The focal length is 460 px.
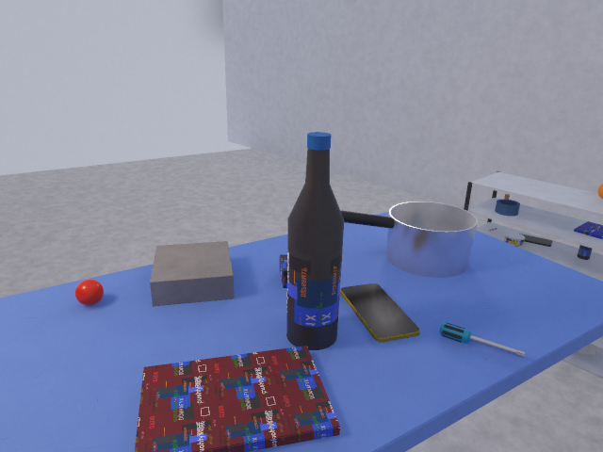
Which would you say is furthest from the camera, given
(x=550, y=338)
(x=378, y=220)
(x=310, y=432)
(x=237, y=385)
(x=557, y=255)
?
(x=557, y=255)

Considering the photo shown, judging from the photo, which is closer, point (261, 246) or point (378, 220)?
point (378, 220)

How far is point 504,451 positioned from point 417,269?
1.05 metres

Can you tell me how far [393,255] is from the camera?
90.5cm

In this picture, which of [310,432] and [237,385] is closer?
[310,432]

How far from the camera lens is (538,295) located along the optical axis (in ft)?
2.67

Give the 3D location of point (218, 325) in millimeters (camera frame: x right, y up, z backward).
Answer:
(-128, -153, -706)

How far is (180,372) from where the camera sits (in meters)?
0.59

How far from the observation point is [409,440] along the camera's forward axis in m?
0.53

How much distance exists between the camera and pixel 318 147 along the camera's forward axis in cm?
56.8

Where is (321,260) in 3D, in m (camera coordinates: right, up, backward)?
(0.027, -0.045, -0.601)

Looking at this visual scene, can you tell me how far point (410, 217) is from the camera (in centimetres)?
99.1

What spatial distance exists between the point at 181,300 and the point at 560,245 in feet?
6.37

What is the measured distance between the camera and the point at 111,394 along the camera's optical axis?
566mm

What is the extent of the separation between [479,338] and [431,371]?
10.1cm

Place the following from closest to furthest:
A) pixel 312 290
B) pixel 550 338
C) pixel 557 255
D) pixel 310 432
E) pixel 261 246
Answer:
1. pixel 310 432
2. pixel 312 290
3. pixel 550 338
4. pixel 261 246
5. pixel 557 255

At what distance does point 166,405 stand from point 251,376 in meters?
0.11

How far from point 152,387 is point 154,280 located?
0.716ft

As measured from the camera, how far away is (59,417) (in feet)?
1.74

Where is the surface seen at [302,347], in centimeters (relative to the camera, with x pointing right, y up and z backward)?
(0.2, -17.0, -63.8)

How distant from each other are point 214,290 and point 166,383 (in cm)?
21.7

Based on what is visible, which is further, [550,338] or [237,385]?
[550,338]

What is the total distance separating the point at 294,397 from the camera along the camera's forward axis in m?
0.55
